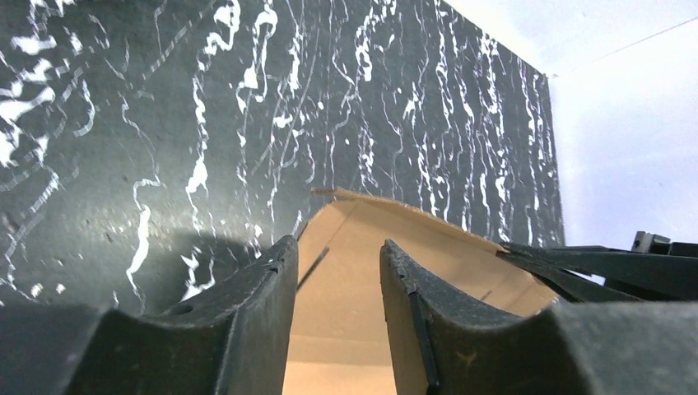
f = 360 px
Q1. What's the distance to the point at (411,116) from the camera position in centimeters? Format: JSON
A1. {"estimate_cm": 47}

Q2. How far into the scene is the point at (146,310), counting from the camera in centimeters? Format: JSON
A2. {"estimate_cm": 26}

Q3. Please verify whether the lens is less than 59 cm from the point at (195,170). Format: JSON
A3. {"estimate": true}

